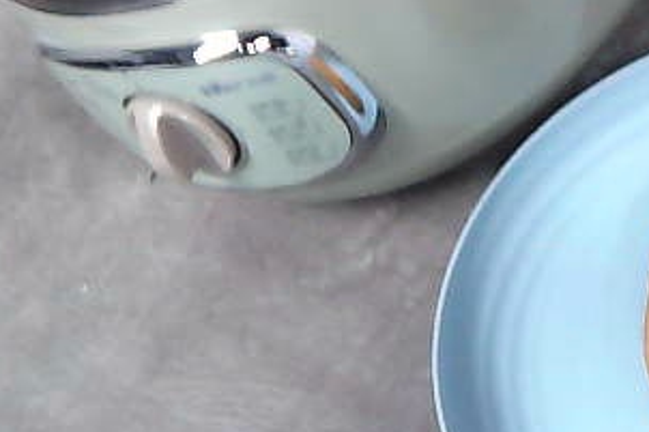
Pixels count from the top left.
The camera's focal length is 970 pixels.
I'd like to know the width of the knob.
Around 0.037m
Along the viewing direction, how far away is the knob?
Around 0.314m
